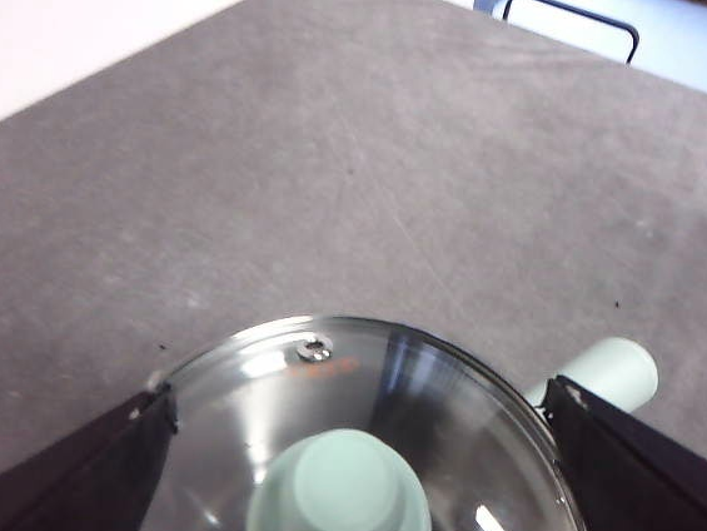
Along the camera's viewing axis, the knob at [338, 500] is 135 mm out.
Given the spot at pixel [273, 194] and the spot at pixel [289, 365], the farther one from the lens is the spot at pixel [273, 194].
In camera coordinates, the spot at pixel [558, 274] has a depth of 441 mm.
From where the picture was taken, the spot at pixel [144, 479] is about 109 mm away.
Going straight from the knob at [338, 500] to the spot at pixel [289, 365] covers 73 mm.
As the crow flies, the spot at pixel [416, 41] to the spot at pixel [474, 474] is 585 mm.
The spot at pixel [531, 63] and the spot at pixel [558, 274] sit about 328 mm from each other.
In this photo, of the spot at pixel [474, 474] and the spot at pixel [531, 63], the more distant one is the spot at pixel [531, 63].
